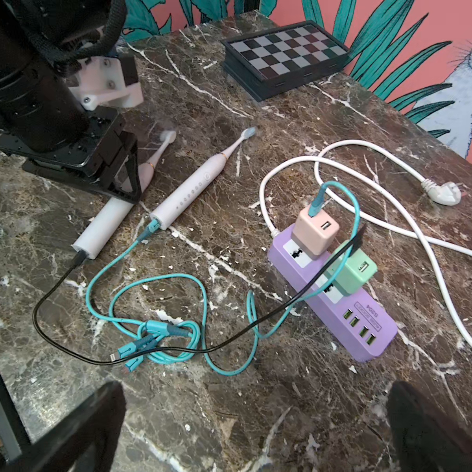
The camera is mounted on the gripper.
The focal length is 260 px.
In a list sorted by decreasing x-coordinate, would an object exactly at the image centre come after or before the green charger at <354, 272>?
after
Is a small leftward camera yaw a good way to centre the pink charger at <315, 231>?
no
